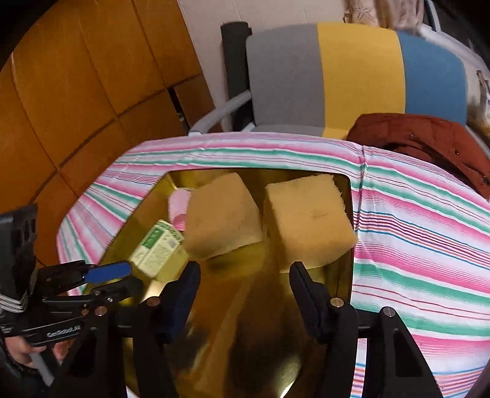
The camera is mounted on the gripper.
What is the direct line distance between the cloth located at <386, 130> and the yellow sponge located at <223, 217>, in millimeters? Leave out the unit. 436
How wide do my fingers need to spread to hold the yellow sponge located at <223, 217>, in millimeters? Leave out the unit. 76
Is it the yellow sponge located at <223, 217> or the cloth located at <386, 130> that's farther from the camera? cloth
